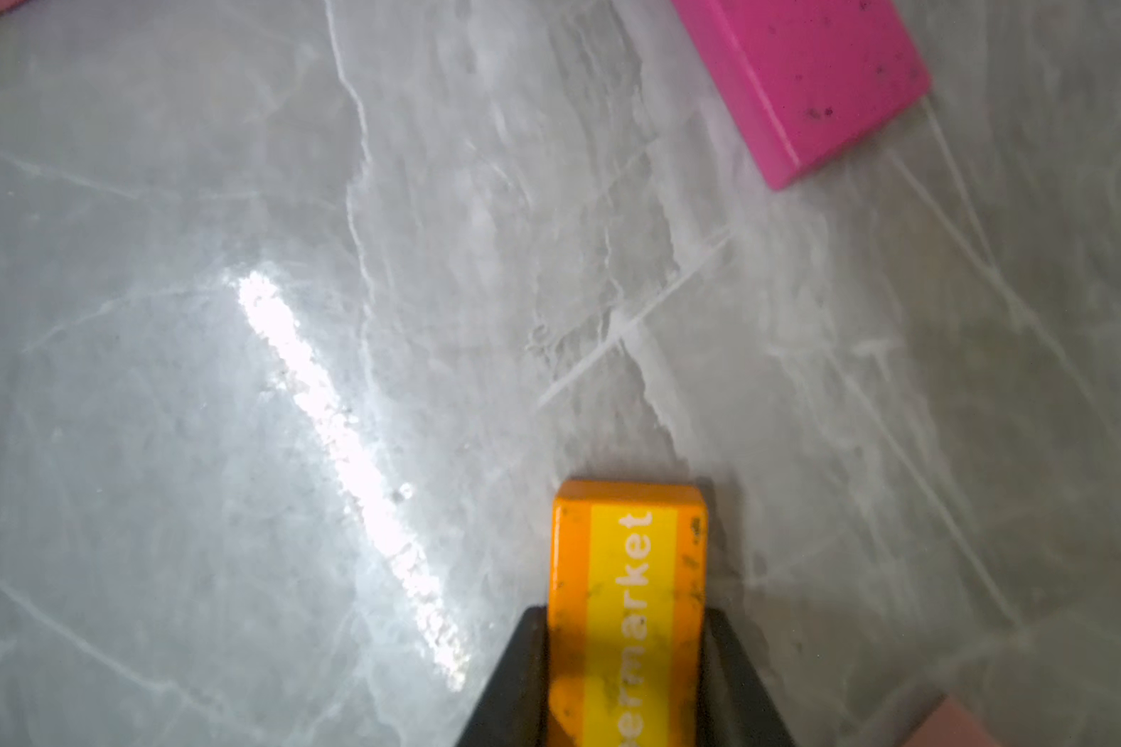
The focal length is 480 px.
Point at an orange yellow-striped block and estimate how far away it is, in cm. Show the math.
Position in the image: (628, 539)
Opposite edges: (549, 635), (699, 641)
Apparent size = sqrt((699 - 549)^2 + (641 - 635)^2) = 150 px
Physical size: about 2.7 cm
Distance from the camera = focal length * physical size / apparent size = 480 * 2.7 / 150 = 8.6 cm
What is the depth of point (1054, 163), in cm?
10.0
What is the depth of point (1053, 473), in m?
0.102
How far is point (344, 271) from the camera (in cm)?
9.7
